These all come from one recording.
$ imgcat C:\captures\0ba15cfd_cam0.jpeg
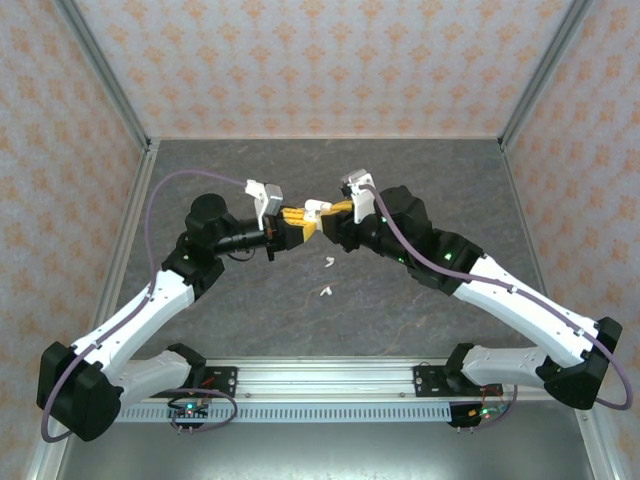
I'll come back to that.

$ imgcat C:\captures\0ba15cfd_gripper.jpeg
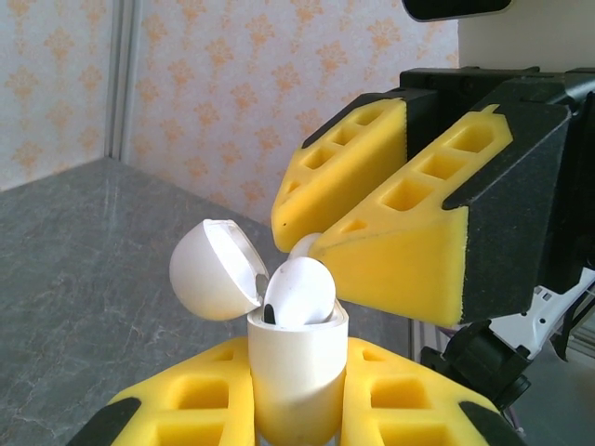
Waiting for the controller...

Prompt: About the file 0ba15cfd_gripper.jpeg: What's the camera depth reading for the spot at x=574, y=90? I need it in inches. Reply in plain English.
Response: That's 3.6 inches.

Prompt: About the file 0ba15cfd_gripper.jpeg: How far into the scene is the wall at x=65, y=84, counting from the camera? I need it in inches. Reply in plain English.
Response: The wall at x=65, y=84 sits about 26.0 inches away.

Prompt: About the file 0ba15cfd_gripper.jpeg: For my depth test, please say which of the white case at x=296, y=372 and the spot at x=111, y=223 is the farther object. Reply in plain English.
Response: That's the spot at x=111, y=223.

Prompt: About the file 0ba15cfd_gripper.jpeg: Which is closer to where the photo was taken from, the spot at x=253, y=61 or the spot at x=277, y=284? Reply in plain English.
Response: The spot at x=277, y=284 is in front.

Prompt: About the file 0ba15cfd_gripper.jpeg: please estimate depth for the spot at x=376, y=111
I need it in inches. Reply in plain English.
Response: It's roughly 5.1 inches from the lens.

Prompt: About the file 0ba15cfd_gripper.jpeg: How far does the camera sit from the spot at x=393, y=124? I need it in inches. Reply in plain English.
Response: It's 4.8 inches away.

